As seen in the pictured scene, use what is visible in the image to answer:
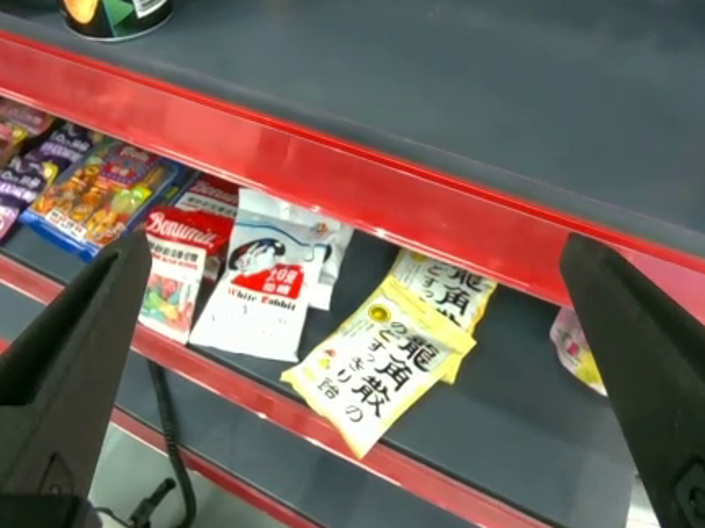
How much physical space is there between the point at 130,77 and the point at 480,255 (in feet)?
0.682

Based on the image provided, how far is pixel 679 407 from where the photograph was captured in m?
0.092

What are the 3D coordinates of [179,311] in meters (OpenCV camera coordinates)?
(-0.227, 0.061, 0.677)

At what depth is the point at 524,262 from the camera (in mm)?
240

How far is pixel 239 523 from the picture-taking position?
102.0 centimetres

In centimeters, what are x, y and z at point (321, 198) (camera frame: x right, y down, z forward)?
(-1.7, -3.2, 26.6)

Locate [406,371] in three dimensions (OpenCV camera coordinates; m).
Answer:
(0.059, 0.125, 0.629)

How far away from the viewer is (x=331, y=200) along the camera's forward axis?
264mm

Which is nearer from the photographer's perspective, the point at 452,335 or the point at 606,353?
the point at 606,353

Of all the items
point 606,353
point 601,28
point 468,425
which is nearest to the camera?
point 606,353

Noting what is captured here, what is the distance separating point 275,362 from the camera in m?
0.646

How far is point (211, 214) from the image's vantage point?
739mm

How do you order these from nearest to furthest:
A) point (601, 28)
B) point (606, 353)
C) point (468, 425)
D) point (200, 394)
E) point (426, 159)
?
1. point (606, 353)
2. point (426, 159)
3. point (601, 28)
4. point (468, 425)
5. point (200, 394)

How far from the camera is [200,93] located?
0.909 ft

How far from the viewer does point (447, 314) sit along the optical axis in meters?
0.677

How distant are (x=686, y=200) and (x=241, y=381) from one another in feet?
1.718

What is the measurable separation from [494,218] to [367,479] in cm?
85.9

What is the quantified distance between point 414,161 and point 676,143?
4.73 inches

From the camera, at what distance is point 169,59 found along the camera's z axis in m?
0.283

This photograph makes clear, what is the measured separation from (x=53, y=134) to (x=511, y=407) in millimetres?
830

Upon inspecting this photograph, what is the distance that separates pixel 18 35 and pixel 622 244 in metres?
0.347

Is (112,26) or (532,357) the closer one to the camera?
(112,26)

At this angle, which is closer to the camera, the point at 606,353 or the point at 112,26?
the point at 606,353
